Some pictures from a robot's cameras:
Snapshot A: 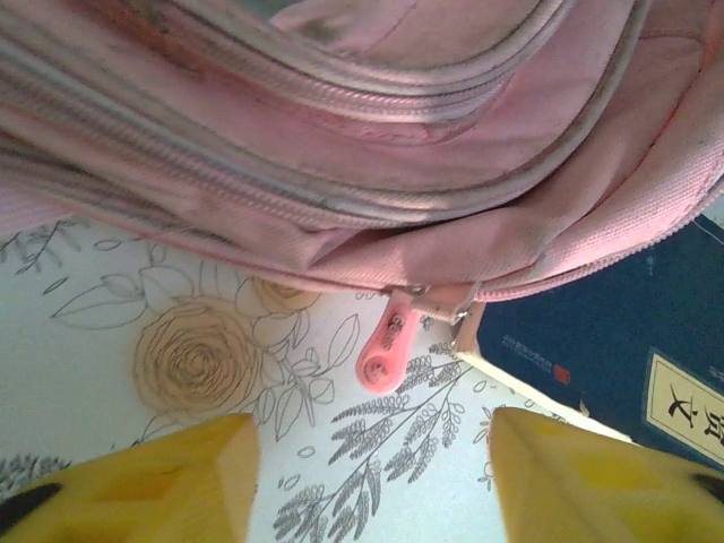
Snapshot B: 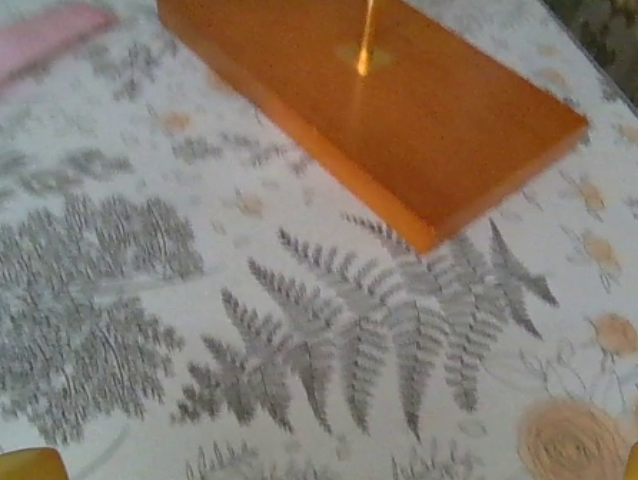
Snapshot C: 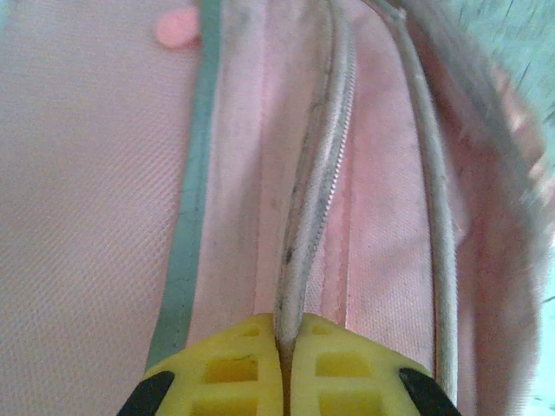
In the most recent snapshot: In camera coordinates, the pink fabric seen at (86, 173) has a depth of thirteen centimetres.
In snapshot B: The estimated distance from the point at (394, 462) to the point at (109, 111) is twenty-one centimetres.
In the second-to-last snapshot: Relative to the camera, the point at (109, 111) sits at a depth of twenty-eight centimetres.
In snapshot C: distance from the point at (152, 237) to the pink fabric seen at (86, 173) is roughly four centimetres
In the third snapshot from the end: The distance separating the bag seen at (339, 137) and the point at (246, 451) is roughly seven centimetres.
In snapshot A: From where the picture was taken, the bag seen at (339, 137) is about ten centimetres away.
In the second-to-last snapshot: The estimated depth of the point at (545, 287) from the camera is twenty-three centimetres.
